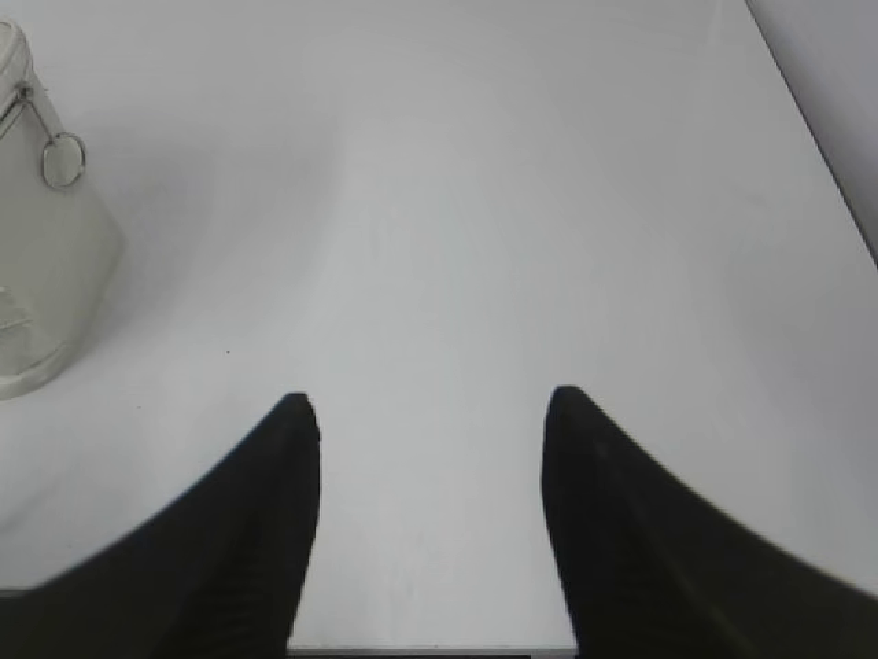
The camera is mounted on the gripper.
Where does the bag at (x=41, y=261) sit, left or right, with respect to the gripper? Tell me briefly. The bag at (x=41, y=261) lies to the gripper's left.
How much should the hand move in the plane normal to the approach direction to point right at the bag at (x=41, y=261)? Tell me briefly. Move the gripper 202 mm left and 53 mm down.
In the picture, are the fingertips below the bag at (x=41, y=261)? Yes.
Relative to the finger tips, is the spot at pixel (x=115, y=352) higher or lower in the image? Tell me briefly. The spot at pixel (x=115, y=352) is higher in the image.
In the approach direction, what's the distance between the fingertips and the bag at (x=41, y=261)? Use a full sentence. Counting only the direction the gripper points, the bag at (x=41, y=261) is ahead of the jaw tips by 239 mm.
